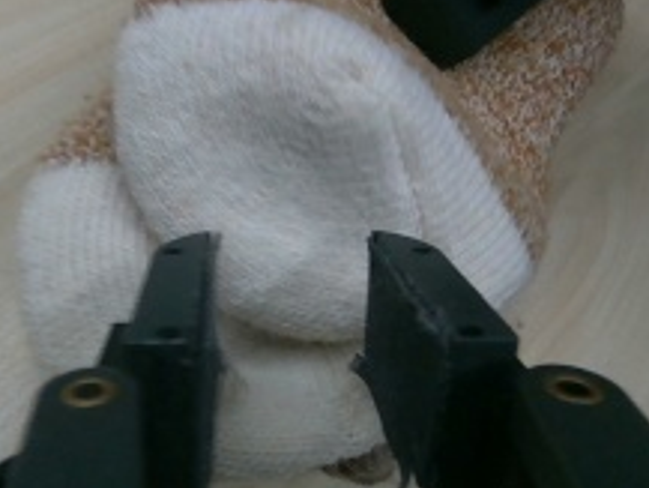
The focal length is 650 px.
Q1. Say how far pixel (40,351) is from pixel (584,31). (in cm) Digits only.
A1. 16.1

Q2. Which of pixel (186,330) and pixel (270,151) is the camera farther from?
A2. pixel (270,151)

Q3. Tell me the distance from the camera to pixel (333,480). (in cm) Digits only.
A3. 15.5

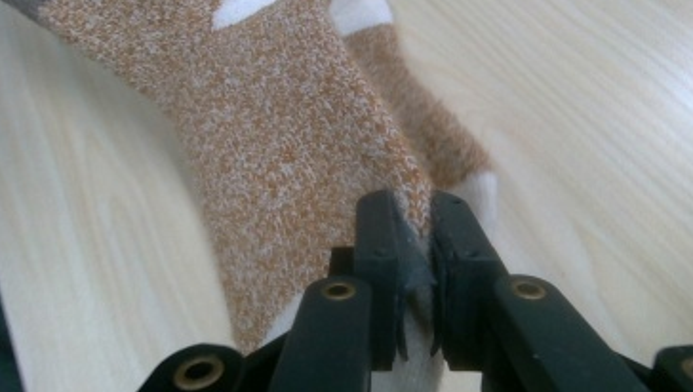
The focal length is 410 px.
Q4. Say how far pixel (560,40) is from pixel (450,347). (in cm) Digits only.
A4. 23.8

Q5. Which of pixel (633,311) and pixel (6,151) is the camera farther from?
A5. pixel (6,151)

Q6. Tell me the distance from the camera to pixel (77,240). (in cm) Digits only.
A6. 22.9

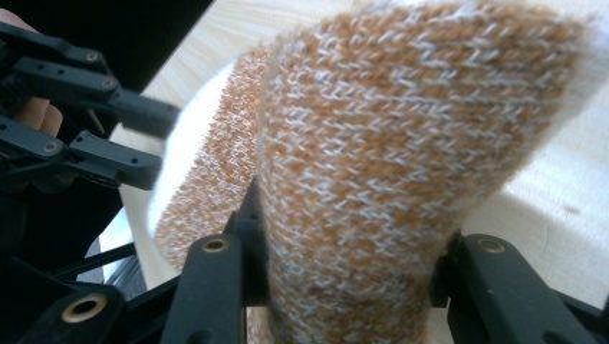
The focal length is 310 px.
Q7. Say how far pixel (35,80) is from pixel (404,304). (in cm) Digits only.
A7. 20.5

Q8. Which of pixel (573,175) and pixel (349,78) is the camera farther from?
A8. pixel (573,175)

Q9. Tell me the distance from the camera to pixel (456,268). (in cm) Digits only.
A9. 7.5

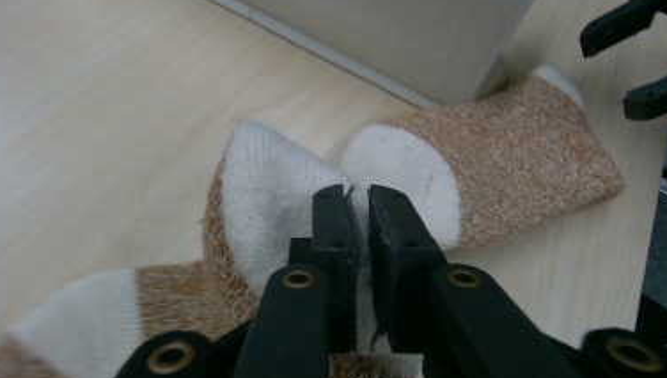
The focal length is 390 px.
Q10. Say how far pixel (25,350) is from pixel (135,228). (in cm) Digits only.
A10. 7.0

Q11. Which of pixel (135,228) and pixel (261,22) is the camera farther from?
A11. pixel (261,22)

Q12. Tell me the distance from the camera to pixel (25,350). (in cm) Digits only.
A12. 13.7

